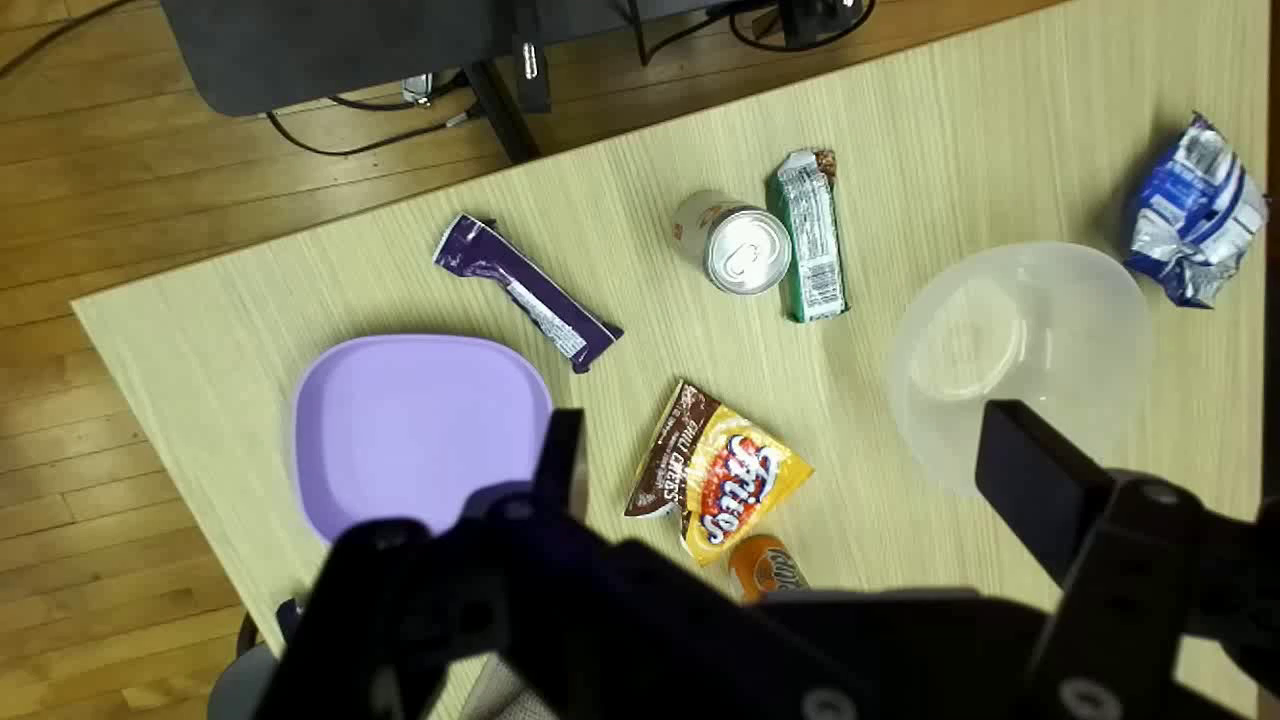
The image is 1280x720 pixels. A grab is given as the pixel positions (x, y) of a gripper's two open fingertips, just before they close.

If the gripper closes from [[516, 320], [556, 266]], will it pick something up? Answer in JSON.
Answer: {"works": true}

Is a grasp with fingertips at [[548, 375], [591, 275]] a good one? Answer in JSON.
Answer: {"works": false, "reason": "blocked"}

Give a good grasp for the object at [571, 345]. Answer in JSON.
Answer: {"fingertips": [[509, 319], [557, 262]]}

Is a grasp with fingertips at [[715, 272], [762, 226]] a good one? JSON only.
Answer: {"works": false, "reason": "too_narrow"}

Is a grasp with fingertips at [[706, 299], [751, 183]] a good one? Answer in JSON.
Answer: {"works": true}

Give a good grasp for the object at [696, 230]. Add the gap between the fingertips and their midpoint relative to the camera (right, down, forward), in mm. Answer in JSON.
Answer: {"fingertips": [[700, 293], [764, 193]], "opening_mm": 77, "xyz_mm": [56, -70, 479]}

